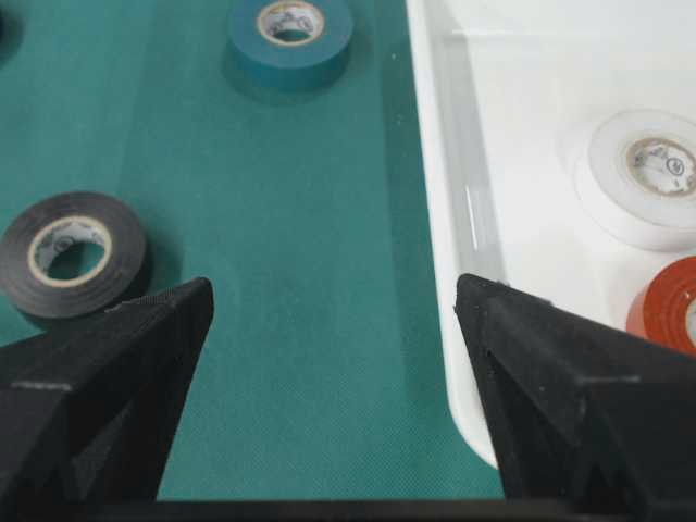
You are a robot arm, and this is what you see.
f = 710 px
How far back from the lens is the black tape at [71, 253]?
0.331 m.

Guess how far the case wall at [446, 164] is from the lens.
0.310 m.

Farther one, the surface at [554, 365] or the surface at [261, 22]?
The surface at [261, 22].

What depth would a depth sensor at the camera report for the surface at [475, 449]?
0.249 m.

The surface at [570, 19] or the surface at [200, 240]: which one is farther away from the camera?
The surface at [570, 19].

